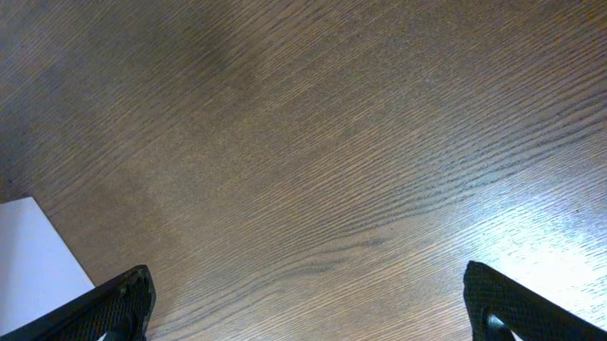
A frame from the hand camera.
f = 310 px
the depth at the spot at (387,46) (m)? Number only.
0.222
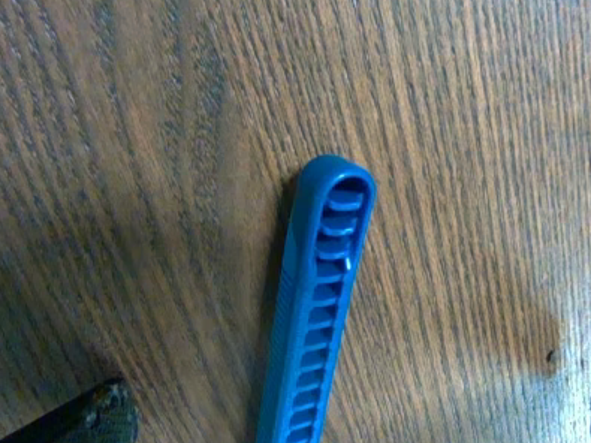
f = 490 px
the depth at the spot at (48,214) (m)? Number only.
0.090
